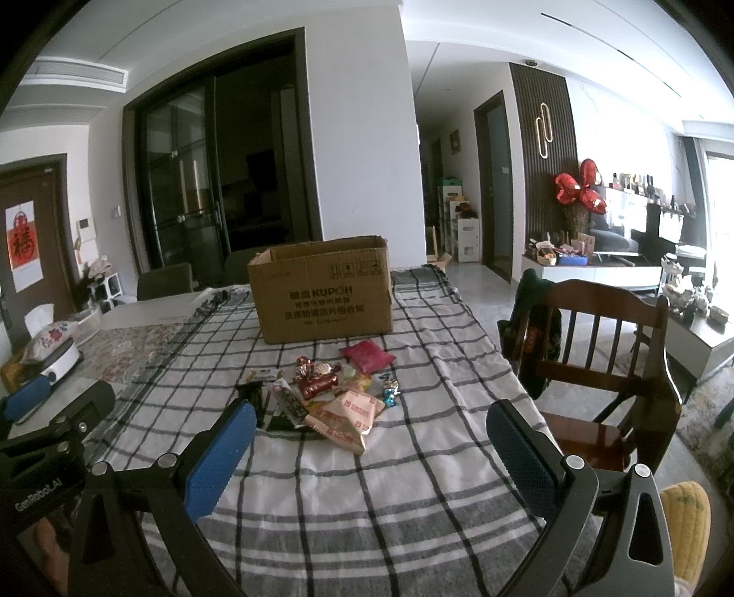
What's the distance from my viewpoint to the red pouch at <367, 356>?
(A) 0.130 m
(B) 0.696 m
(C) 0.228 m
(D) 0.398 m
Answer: (D) 0.398 m
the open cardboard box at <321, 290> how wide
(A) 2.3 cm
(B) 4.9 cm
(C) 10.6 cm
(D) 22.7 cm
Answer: (D) 22.7 cm
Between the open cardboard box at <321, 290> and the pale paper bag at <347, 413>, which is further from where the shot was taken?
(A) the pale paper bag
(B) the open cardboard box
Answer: (B) the open cardboard box
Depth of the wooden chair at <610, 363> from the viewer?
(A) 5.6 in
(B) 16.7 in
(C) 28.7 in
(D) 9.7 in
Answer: (B) 16.7 in
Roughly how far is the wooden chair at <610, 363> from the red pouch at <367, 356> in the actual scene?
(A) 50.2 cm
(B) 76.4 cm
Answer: (A) 50.2 cm
